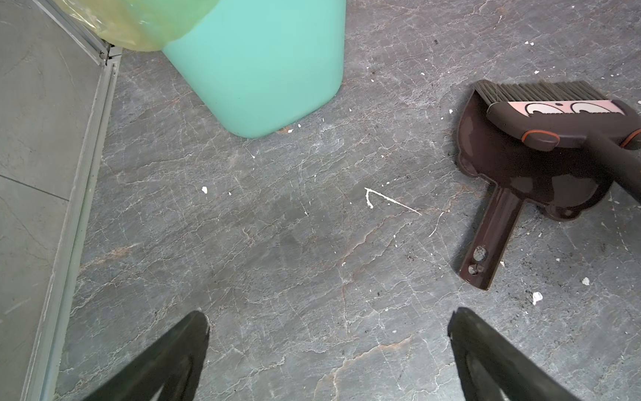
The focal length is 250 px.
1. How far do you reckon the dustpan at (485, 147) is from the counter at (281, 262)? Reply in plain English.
I get 269 mm.
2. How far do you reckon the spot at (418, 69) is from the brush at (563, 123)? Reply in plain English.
I get 182 mm.
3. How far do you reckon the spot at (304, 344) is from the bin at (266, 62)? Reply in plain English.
I get 258 mm.
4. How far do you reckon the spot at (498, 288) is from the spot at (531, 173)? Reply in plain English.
I get 127 mm.
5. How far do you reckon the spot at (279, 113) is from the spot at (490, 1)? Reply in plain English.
I get 391 mm.
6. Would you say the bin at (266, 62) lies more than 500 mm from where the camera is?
No.
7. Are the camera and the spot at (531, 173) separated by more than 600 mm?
No.
